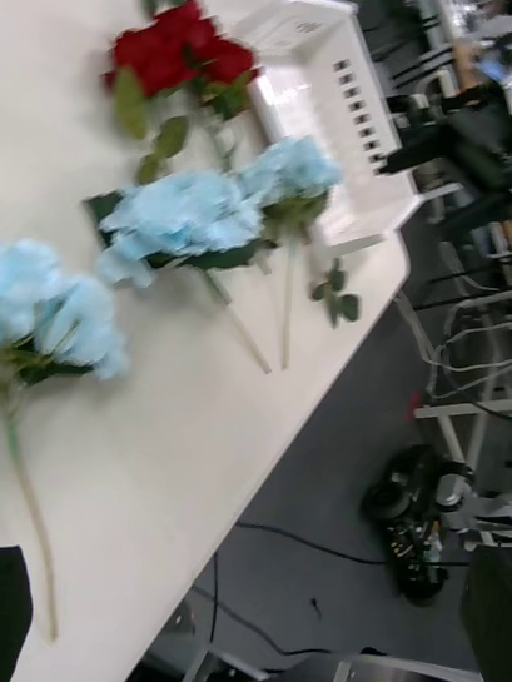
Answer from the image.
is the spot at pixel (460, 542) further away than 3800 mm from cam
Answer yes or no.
No
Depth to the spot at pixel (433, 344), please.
~3266 mm
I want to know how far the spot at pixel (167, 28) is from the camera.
~518 mm
